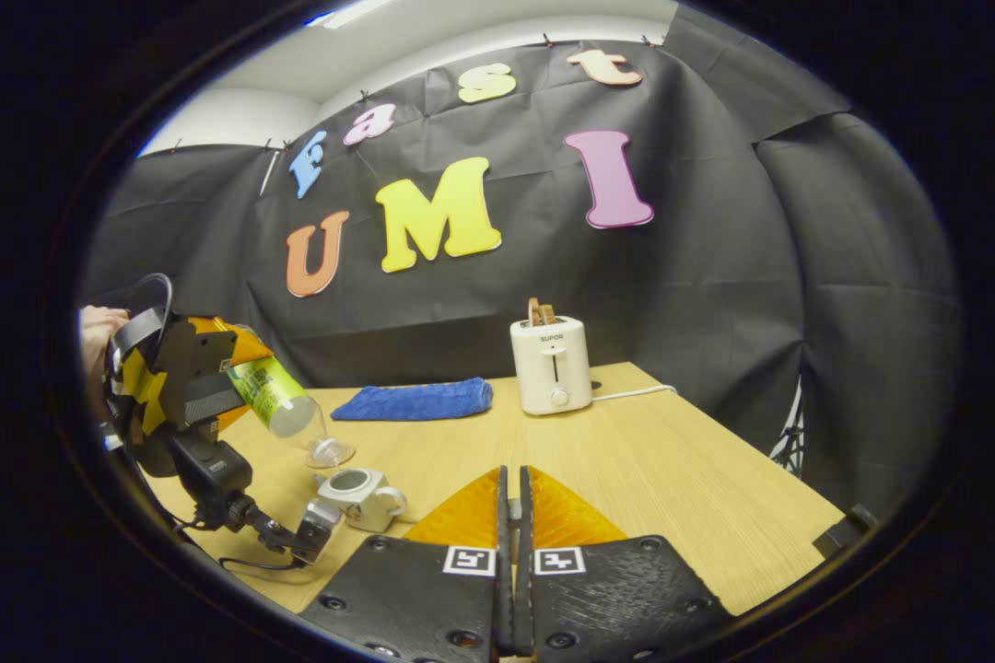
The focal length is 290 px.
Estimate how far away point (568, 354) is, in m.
0.460
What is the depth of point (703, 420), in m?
0.350
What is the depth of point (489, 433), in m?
0.440
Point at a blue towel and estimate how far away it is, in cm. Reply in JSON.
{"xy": [460, 399], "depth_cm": 56.8}
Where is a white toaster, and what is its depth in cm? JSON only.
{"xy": [549, 348], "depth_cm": 46.0}
